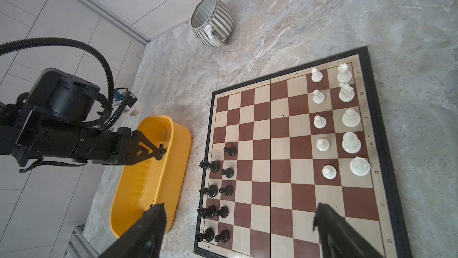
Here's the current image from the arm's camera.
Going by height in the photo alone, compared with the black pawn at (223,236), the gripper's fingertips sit higher.
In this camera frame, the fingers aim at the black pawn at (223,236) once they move down.
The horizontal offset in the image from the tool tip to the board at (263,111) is 1.8 inches to the right.
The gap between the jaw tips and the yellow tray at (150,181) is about 17.3 inches.
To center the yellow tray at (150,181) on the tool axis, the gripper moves 8.9 inches to the left and 10.3 inches down.
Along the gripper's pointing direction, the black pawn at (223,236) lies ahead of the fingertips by 4.0 inches.
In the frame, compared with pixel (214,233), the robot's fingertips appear higher.
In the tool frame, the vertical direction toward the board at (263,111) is down.
